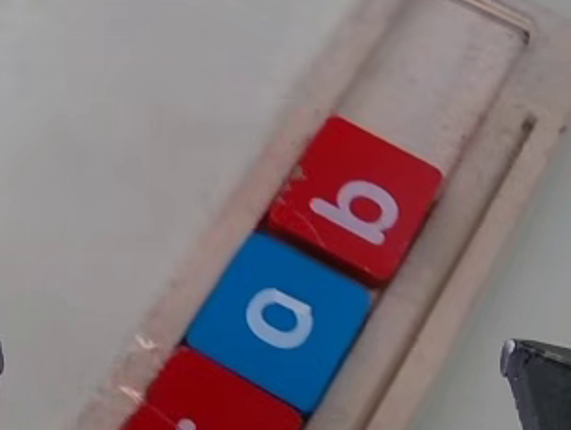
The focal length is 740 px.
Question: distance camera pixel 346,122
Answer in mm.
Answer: 180

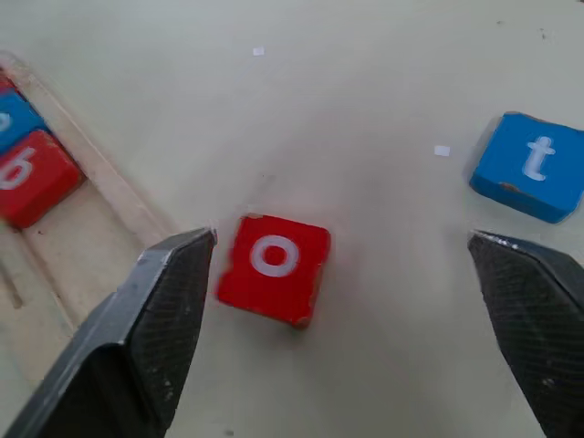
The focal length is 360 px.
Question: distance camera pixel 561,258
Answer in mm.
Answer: 72

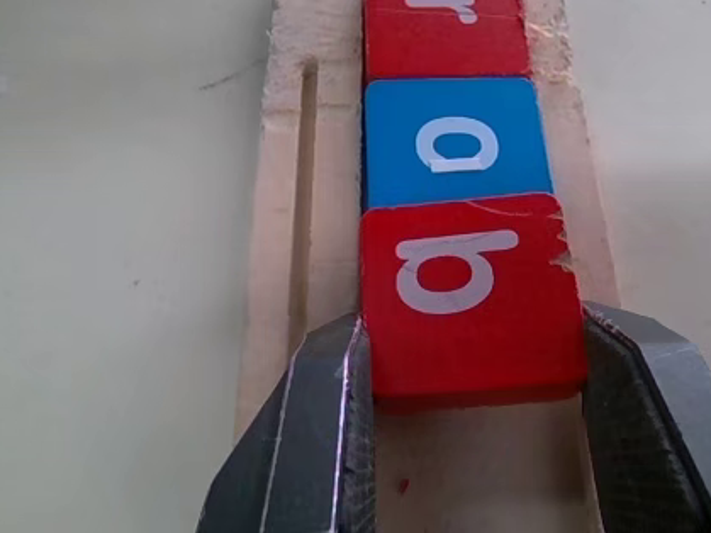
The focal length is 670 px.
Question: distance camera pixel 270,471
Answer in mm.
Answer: 64

